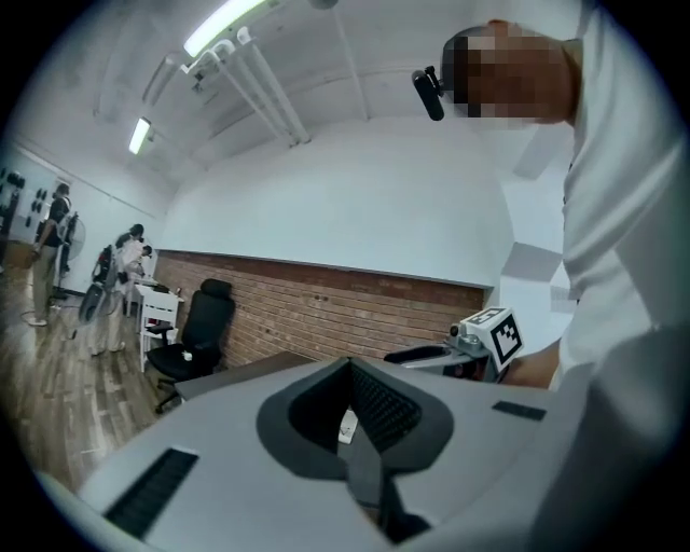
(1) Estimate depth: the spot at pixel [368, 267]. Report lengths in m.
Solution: About 0.986 m from the camera.
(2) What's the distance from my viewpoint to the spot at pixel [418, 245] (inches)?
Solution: Its depth is about 36.6 in.
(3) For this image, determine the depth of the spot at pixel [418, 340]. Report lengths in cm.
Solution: Depth: 94.2 cm.
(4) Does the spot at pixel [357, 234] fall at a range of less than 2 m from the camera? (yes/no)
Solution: yes
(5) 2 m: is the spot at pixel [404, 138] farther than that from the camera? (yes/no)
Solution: no
